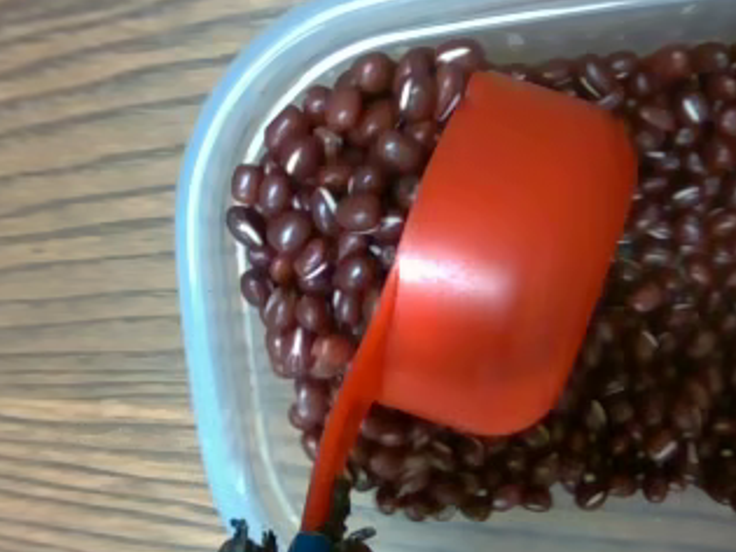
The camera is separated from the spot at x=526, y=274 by 0.120 m.
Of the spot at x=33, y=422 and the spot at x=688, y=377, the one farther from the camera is the spot at x=33, y=422.
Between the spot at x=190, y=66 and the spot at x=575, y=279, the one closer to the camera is the spot at x=575, y=279.
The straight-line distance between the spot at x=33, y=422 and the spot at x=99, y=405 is 0.025 m.
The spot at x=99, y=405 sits 0.217 m from the camera.
